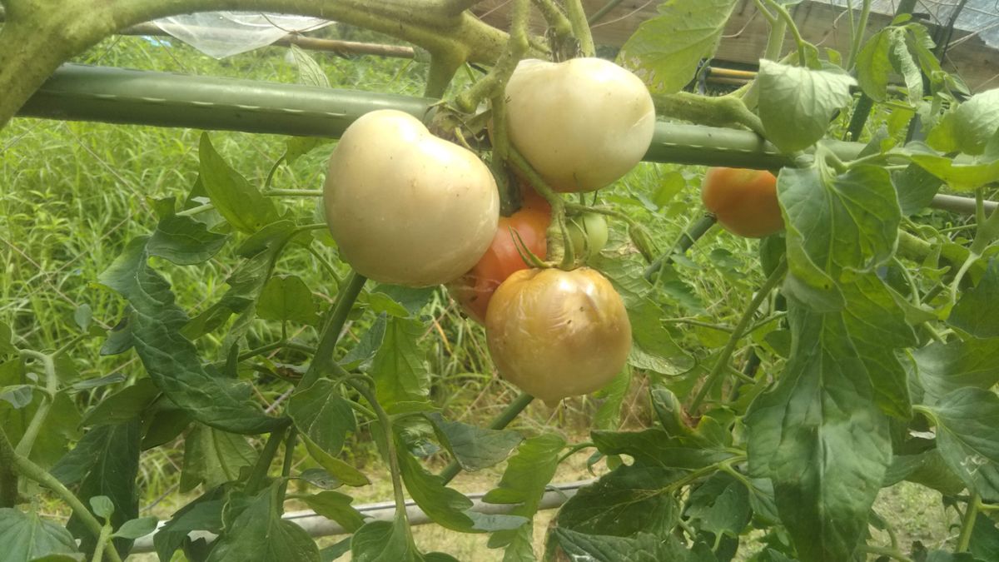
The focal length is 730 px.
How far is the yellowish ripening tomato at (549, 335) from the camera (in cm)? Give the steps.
Edge pixels: (486, 337), (632, 337)
Physical size ≈ 8.1 cm
Size in the image = 632 − 486 = 146 px
Depth = focal length × physical size ÷ size in the image = 730 × 8.1 ÷ 146 = 40.5 cm
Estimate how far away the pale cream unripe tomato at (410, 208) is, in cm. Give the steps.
Edge pixels: (322, 195), (499, 195)
Physical size ≈ 8.6 cm
Size in the image = 499 − 322 = 177 px
Depth = focal length × physical size ÷ size in the image = 730 × 8.6 ÷ 177 = 35.5 cm
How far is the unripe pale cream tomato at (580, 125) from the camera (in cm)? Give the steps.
Edge pixels: (506, 122), (655, 122)
Physical size ≈ 8.0 cm
Size in the image = 655 − 506 = 149 px
Depth = focal length × physical size ÷ size in the image = 730 × 8.0 ÷ 149 = 39.2 cm
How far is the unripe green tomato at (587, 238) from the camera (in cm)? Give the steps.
Edge pixels: (587, 213), (587, 258)
Physical size ≈ 2.9 cm
Size in the image = 258 − 213 = 45 px
Depth = focal length × physical size ÷ size in the image = 730 × 2.9 ÷ 45 = 47.0 cm
